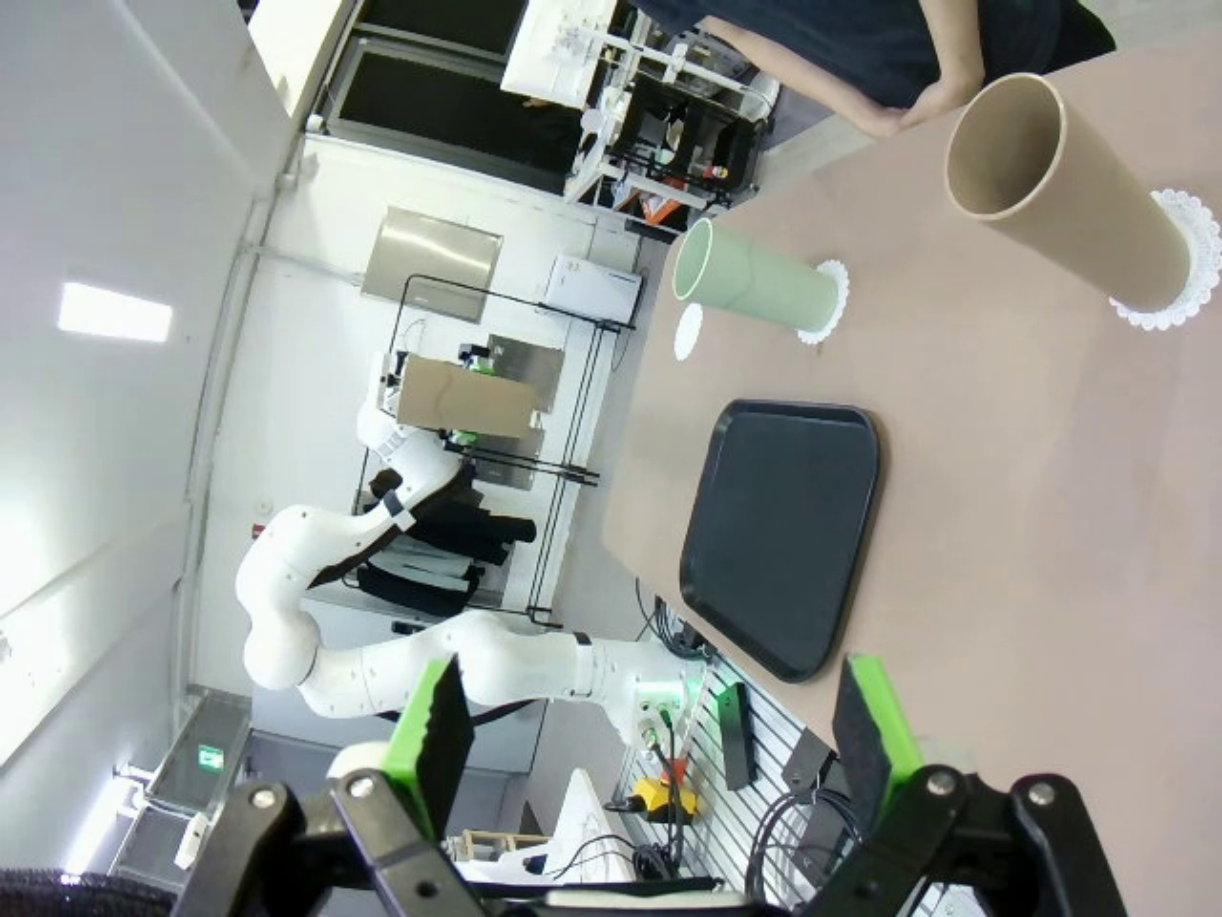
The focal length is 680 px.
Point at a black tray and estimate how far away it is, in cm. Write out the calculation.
Position in the image: (770, 562)
Edge pixels: (747, 651), (808, 406)
Size in the image = sqrt((808 - 747)**2 + (651 - 406)**2) = 252 px
True size ~ 26.3 cm
Depth = focal length * true size / size in the image = 680 * 26.3 / 252 = 71.0 cm
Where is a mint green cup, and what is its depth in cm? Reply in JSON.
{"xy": [722, 268], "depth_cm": 63.9}
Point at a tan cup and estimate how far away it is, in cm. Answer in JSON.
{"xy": [1110, 224], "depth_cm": 26.2}
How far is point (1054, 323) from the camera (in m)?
0.40
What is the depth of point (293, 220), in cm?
407.1
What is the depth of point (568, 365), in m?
4.63
